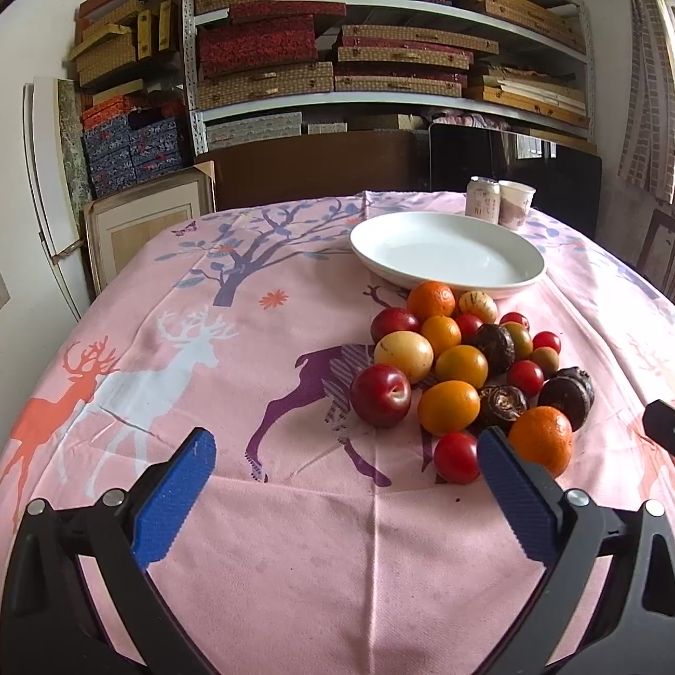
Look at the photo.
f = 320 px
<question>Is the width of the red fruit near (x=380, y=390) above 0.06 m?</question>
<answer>No</answer>
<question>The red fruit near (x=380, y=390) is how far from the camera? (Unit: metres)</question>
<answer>Approximately 0.19 m</answer>
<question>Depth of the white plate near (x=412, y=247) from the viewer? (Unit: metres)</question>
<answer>Approximately 0.43 m</answer>
